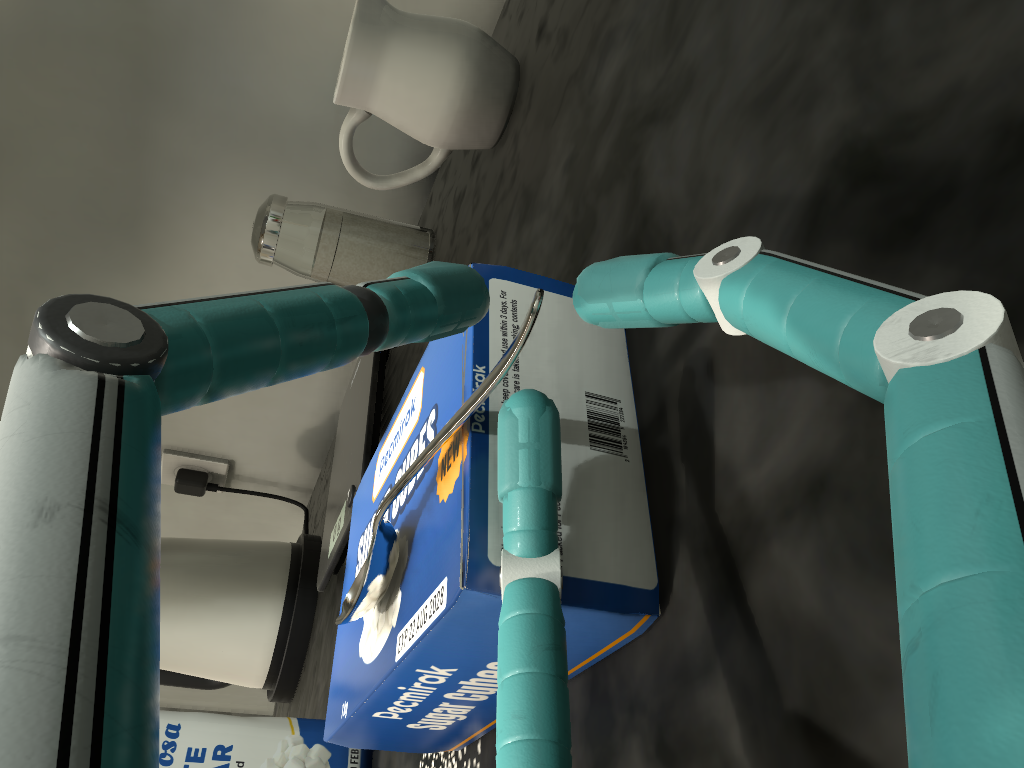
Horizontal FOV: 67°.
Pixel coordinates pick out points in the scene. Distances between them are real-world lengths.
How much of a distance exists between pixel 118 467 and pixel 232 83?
0.605 m

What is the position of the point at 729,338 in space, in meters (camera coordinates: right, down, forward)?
(0.054, -0.011, 0.191)

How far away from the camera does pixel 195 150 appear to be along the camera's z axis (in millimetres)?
645

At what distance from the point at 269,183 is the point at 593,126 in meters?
0.438

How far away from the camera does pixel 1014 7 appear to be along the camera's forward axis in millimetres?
132

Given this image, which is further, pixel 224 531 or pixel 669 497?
pixel 224 531

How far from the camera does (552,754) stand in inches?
5.43

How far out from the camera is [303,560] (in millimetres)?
813

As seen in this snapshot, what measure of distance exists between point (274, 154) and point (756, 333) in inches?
23.92

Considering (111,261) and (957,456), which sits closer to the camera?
(957,456)

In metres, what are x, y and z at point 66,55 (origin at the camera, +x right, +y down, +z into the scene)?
(-0.335, -0.247, 0.577)

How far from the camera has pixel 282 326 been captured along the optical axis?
113 millimetres

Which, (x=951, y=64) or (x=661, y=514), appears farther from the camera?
(x=661, y=514)

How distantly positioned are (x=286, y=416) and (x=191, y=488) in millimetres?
189

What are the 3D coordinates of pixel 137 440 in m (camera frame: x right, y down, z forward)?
(-0.038, 0.006, 0.079)

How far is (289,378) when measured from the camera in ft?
0.388

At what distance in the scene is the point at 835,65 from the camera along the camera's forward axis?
6.89 inches

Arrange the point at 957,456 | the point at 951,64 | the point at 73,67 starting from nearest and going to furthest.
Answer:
the point at 957,456, the point at 951,64, the point at 73,67

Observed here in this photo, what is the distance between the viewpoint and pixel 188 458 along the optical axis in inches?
39.63

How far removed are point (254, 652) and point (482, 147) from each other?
570 mm

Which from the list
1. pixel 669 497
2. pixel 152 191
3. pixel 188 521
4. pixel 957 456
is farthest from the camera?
pixel 188 521

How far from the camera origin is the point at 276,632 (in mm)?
781

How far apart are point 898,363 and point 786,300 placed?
28mm
